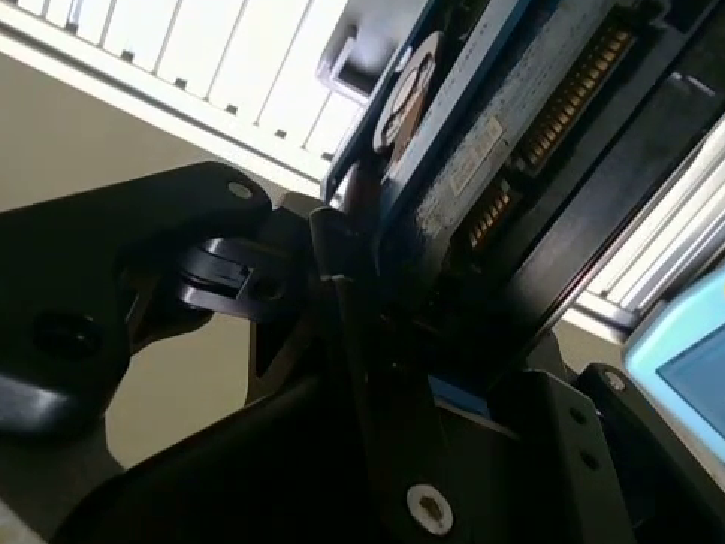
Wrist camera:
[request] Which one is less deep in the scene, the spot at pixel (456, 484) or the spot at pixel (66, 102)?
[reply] spot at pixel (456, 484)
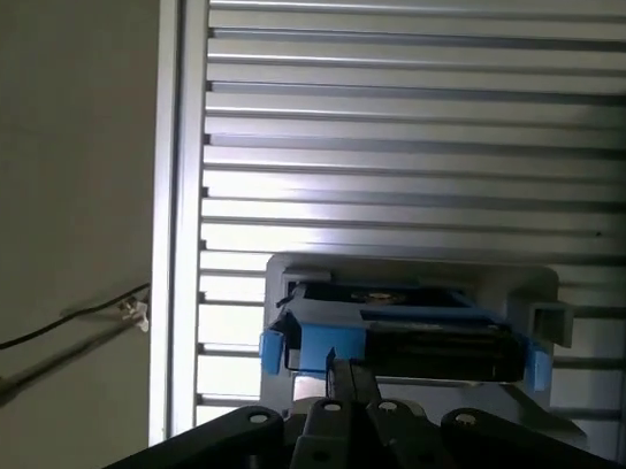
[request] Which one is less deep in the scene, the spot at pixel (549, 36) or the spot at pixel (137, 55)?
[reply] spot at pixel (549, 36)
